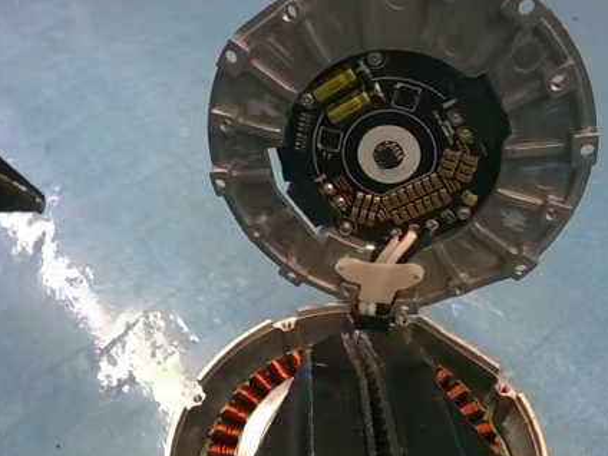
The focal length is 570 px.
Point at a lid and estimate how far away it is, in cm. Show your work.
Position in the image: (403, 139)
Opposite edges: (257, 243), (558, 21)
Apparent size = sqrt((558 - 257)**2 + (243 - 21)**2) = 374 px
Physical size ~ 9.2 cm
Distance = focal length * physical size / apparent size = 570 * 9.2 / 374 = 14.0 cm
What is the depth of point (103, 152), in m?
0.29
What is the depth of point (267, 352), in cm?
17.7
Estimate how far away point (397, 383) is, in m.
0.08
